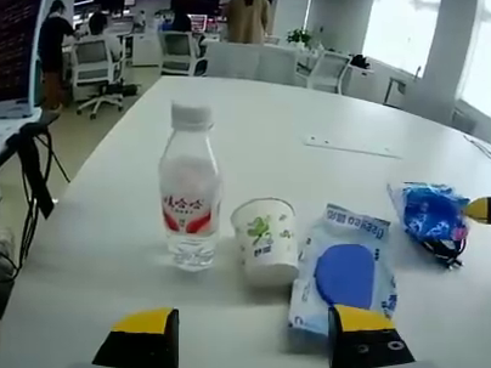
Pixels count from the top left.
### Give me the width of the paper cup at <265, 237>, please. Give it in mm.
Looks like 61 mm.

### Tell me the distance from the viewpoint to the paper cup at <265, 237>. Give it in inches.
Around 9.6 in.

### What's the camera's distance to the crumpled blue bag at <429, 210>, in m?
Roughly 0.298 m.

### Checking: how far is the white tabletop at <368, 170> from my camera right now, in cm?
That's 51.3 cm.

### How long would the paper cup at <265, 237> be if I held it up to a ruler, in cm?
Around 9.2 cm, longest side.

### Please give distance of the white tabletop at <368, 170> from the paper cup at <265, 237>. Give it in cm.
It's about 37.2 cm.

